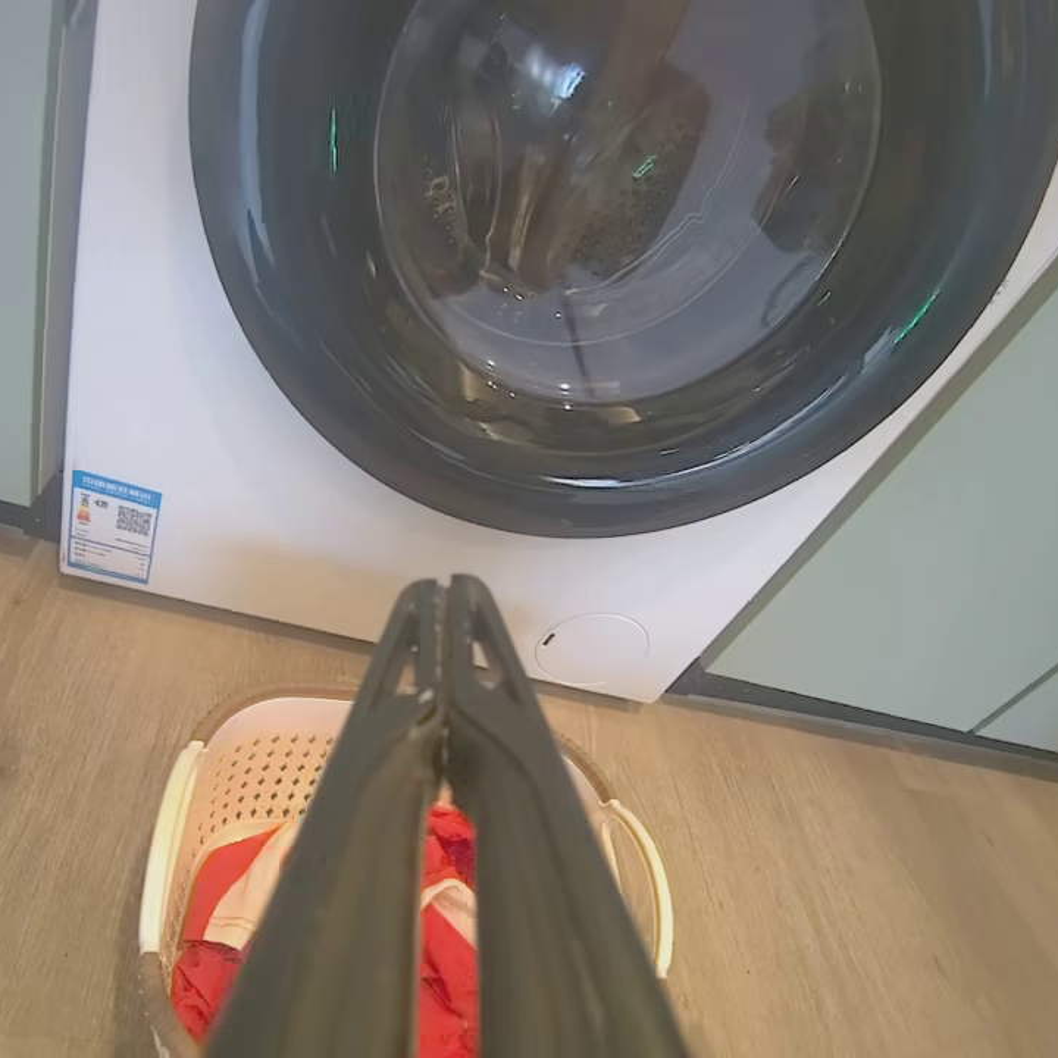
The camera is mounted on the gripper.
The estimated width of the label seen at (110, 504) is 2.7 inches.
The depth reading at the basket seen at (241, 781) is 19.8 inches.
